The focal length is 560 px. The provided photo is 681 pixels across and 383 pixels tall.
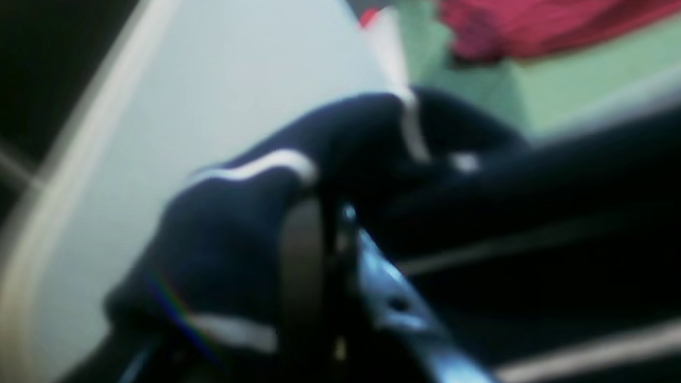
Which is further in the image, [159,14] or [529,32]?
[529,32]

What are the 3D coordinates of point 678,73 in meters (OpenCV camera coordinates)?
(0.421, -0.145, 0.766)

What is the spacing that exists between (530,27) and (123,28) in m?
0.69

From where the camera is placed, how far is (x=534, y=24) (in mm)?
1049

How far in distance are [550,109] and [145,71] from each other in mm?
664

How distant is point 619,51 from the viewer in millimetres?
864

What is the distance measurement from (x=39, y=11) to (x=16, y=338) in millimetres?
728

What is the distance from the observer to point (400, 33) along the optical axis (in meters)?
1.37

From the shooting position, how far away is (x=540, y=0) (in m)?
1.09

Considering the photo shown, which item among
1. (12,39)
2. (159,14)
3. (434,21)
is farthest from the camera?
(434,21)

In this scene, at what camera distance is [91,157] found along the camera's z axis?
0.956ft

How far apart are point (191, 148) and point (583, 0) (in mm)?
857

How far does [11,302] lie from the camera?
0.23 meters

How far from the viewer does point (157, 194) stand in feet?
1.07

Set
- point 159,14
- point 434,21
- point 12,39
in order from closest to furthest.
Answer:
point 159,14, point 12,39, point 434,21

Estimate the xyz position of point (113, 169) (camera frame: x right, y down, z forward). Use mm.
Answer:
(-125, -12, 302)

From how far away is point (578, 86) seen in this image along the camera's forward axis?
33.90 inches

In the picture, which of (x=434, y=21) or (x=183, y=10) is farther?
(x=434, y=21)

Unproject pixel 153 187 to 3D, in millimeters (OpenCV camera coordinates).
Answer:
(-111, -2, 327)

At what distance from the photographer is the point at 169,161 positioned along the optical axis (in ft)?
1.15

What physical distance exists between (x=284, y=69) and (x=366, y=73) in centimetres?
30.2

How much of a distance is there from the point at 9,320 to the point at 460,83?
0.94m

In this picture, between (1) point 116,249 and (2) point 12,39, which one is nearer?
(1) point 116,249
